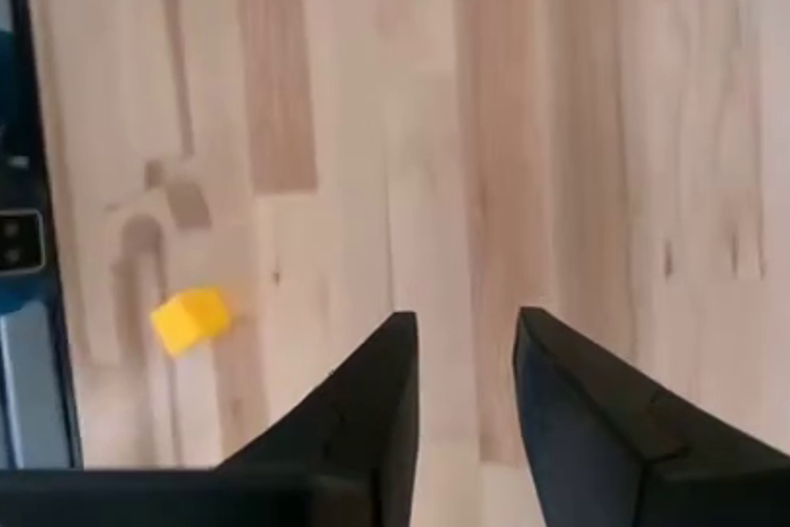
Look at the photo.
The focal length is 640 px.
What is the Euclidean distance from the gripper fingertips to the small yellow block at 190,321 (inches)? No need to be exact. Don't use digits.
Answer:
Twelve inches.
